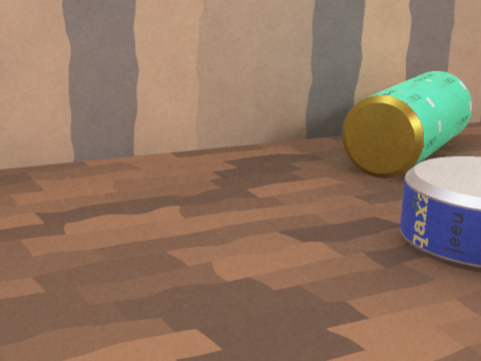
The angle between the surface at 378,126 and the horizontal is 90 degrees.
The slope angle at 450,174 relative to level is 0 degrees.
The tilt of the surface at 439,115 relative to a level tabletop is 67 degrees.
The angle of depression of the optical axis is 17 degrees.
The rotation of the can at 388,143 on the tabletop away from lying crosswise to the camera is 61 degrees.
